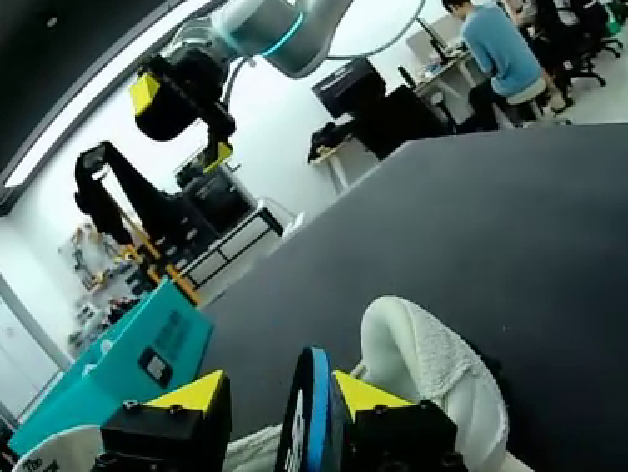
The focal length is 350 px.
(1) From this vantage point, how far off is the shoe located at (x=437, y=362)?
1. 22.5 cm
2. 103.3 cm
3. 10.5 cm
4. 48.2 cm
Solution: 3. 10.5 cm
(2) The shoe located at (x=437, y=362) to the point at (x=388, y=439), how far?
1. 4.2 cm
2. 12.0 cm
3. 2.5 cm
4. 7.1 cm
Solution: 1. 4.2 cm
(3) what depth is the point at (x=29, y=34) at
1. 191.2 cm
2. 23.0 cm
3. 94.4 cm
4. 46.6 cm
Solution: 1. 191.2 cm
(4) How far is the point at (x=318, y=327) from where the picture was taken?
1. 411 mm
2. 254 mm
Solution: 1. 411 mm
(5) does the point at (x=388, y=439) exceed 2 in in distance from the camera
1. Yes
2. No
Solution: 1. Yes
